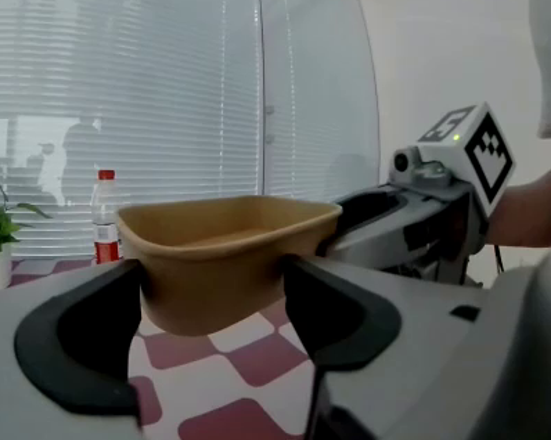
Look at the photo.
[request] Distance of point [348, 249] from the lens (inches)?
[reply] Looks like 5.5in.
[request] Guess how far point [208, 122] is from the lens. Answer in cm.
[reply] 55.5cm, roughly.
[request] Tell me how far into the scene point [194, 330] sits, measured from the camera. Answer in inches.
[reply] 3.7in from the camera.
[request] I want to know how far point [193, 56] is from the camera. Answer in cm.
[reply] 46.0cm from the camera.
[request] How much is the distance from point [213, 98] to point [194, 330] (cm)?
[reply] Estimated: 63.7cm.
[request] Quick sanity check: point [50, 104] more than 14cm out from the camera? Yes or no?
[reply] yes
